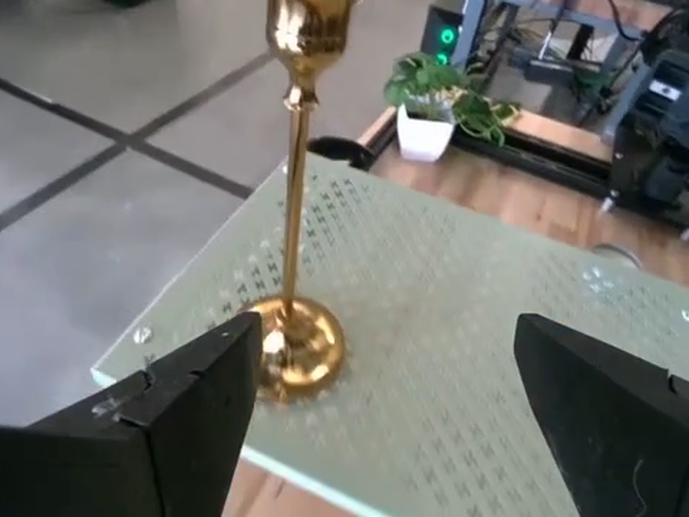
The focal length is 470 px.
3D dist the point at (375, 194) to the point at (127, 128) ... 201 centimeters
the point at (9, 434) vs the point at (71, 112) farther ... The point at (71, 112)
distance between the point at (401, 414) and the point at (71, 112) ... 234 centimeters
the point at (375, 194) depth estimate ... 36 centimeters
